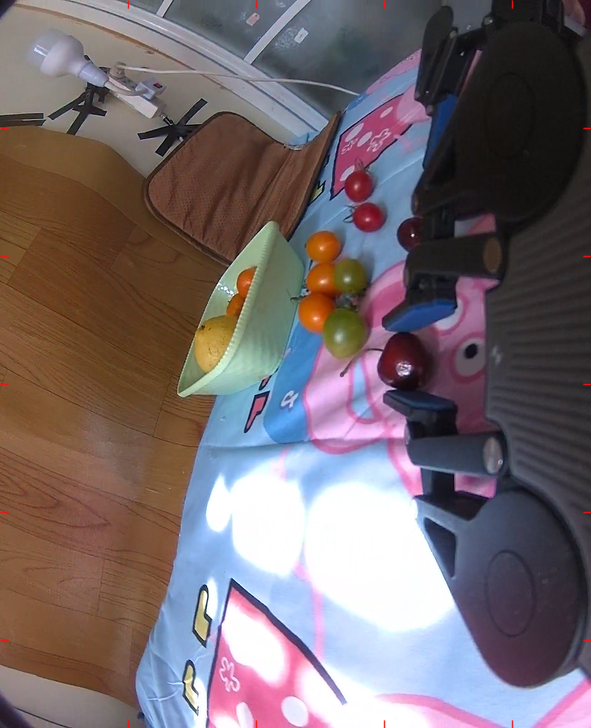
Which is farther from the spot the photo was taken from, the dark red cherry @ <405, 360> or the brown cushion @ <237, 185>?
the brown cushion
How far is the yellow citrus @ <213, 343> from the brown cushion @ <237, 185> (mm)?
377 millimetres
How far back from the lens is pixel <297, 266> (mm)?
331 millimetres
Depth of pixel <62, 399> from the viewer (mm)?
319 millimetres
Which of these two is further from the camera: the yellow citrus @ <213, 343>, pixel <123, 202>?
pixel <123, 202>
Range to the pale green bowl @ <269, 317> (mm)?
288 millimetres
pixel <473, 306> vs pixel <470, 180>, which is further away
pixel <473, 306>
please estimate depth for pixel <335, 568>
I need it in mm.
150 millimetres
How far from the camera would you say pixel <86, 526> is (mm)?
303 millimetres
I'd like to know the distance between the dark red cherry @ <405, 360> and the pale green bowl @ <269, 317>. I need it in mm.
167 millimetres
